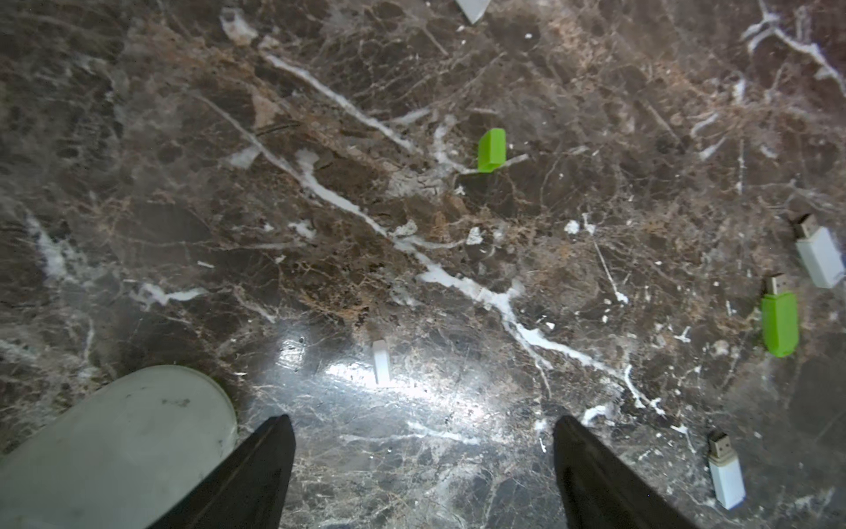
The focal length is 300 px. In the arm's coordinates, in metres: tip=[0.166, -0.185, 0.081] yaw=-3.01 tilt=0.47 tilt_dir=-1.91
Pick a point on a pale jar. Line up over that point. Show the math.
Pale jar: at (115, 448)
Spot straight below the gripper: (390, 353)
Error right in the image ≈ -0.099 m
Error up in the image ≈ -0.008 m
Image right, in the arm's axes = (cos(yaw), sin(yaw)) = (cos(-3.01), sin(-3.01)) = (-0.991, -0.131)
Image up, in the arm's axes = (-sin(yaw), cos(yaw)) = (0.131, -0.991)
Move = error right × image right + error up × image up = -0.099 × (-0.991, -0.131) + (-0.008) × (0.131, -0.991) = (0.097, 0.021) m
New position = tip + move = (0.166, -0.185) + (0.097, 0.021) = (0.263, -0.164) m
Length of the move = √(0.097² + 0.021²) = 0.099 m
Lined up already (within 0.02 m)? 0.099 ≥ 0.02, so no
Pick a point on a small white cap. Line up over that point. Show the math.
Small white cap: at (380, 362)
Spot straight below the gripper: (390, 353)
Error right in the image ≈ -0.006 m
Error up in the image ≈ -0.004 m
Image right, in the arm's axes = (cos(yaw), sin(yaw)) = (cos(-3.01), sin(-3.01)) = (-0.991, -0.131)
Image up, in the arm's axes = (-sin(yaw), cos(yaw)) = (0.131, -0.991)
Move = error right × image right + error up × image up = -0.006 × (-0.991, -0.131) + (-0.004) × (0.131, -0.991) = (0.005, 0.005) m
New position = tip + move = (0.166, -0.185) + (0.005, 0.005) = (0.171, -0.180) m
Length of the move = √(0.005² + 0.005²) = 0.007 m
Lined up already (within 0.02 m)? 0.007 < 0.02, so yes
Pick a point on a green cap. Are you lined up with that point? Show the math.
Green cap: at (491, 150)
Spot straight below the gripper: (390, 353)
Error right in the image ≈ 0.050 m
Error up in the image ≈ 0.101 m
Image right, in the arm's axes = (cos(yaw), sin(yaw)) = (cos(-3.01), sin(-3.01)) = (-0.991, -0.131)
Image up, in the arm's axes = (-sin(yaw), cos(yaw)) = (0.131, -0.991)
Move = error right × image right + error up × image up = 0.050 × (-0.991, -0.131) + 0.101 × (0.131, -0.991) = (-0.036, -0.107) m
New position = tip + move = (0.166, -0.185) + (-0.036, -0.107) = (0.130, -0.292) m
Length of the move = √((-0.036)² + (-0.107)²) = 0.113 m
Lined up (within 0.02 m)? 0.113 ≥ 0.02, so no
